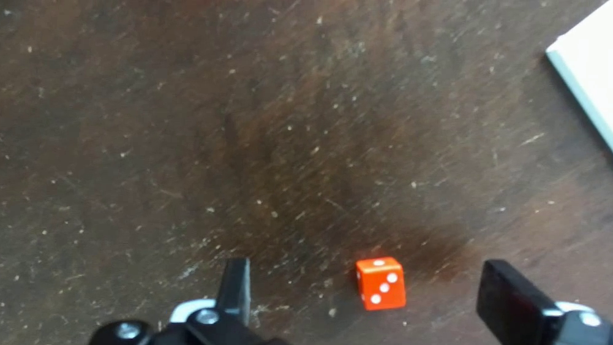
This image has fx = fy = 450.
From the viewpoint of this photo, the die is 166 mm away.
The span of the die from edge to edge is 17 mm.
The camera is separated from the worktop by 173 mm.
